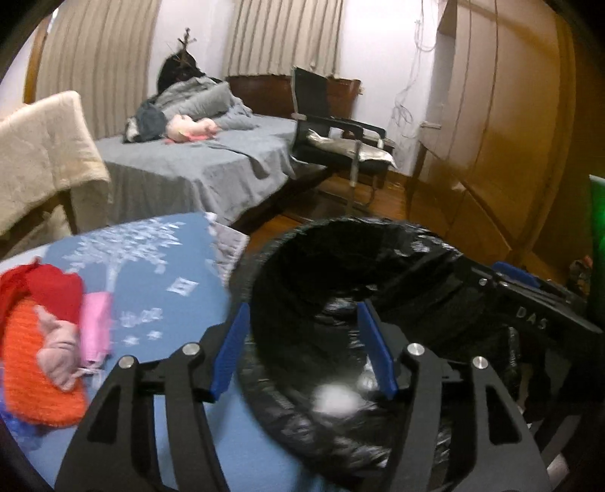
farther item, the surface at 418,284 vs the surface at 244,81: surface at 244,81
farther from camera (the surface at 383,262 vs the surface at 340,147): surface at 340,147
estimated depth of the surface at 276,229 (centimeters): 130.5
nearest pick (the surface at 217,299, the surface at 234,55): surface at 217,299
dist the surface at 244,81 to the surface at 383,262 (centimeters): 305.2
